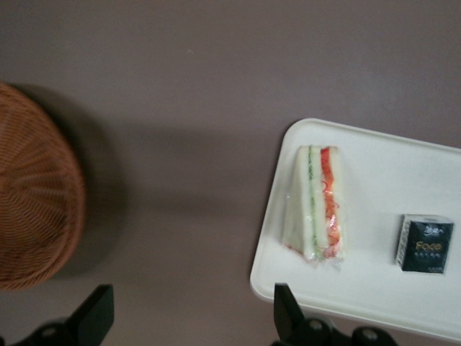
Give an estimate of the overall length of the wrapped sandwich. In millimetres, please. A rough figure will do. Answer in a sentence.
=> Based on the photo, the length of the wrapped sandwich is estimated at 141 mm.
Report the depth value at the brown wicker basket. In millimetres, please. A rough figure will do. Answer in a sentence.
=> Seen from the camera, the brown wicker basket lies at a depth of 389 mm.
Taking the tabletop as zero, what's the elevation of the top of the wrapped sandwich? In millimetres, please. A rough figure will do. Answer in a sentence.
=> The top of the wrapped sandwich is 69 mm above the tabletop.
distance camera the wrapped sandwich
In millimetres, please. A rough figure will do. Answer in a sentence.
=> The wrapped sandwich appears at a camera distance of 328 mm.
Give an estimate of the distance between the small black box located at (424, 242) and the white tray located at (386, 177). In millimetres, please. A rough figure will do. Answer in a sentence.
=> Taking depth into account, the small black box located at (424, 242) and the white tray located at (386, 177) are 95 mm apart.
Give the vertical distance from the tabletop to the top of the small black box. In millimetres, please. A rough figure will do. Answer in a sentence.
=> Measured up from the tabletop, the highest point of the small black box is at 26 mm.
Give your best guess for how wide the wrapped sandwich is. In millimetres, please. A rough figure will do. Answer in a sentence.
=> The true width of the wrapped sandwich is 72 mm.
